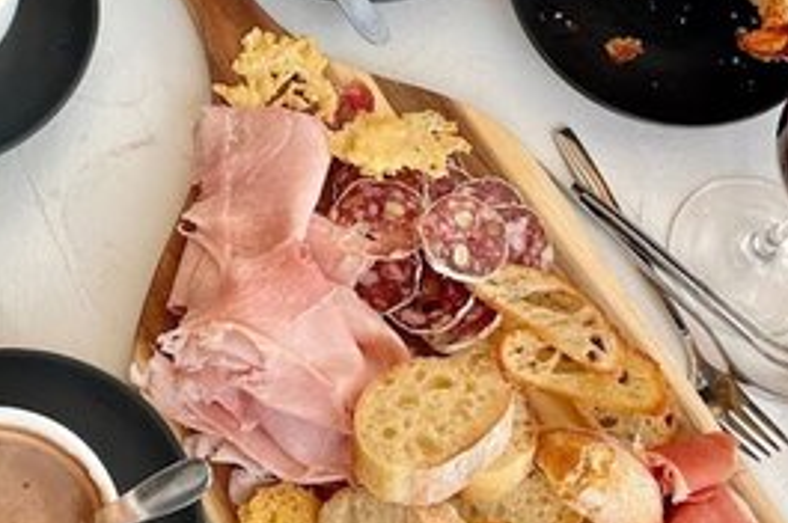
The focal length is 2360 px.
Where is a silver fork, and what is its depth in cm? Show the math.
Position in the image: (694, 346)
Edge pixels: (557, 129), (768, 453)
Apparent size = √((768 - 557)² + (453 - 129)²) = 387 px
Real size ≈ 16.0 cm
Depth = focal length · real size / apparent size = 2360 · 16.0 / 387 = 97.6 cm
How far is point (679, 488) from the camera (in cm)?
93.1
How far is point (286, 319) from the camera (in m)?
0.920
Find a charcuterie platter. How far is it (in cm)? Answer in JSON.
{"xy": [498, 369], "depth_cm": 93.5}
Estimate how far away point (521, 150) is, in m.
0.987
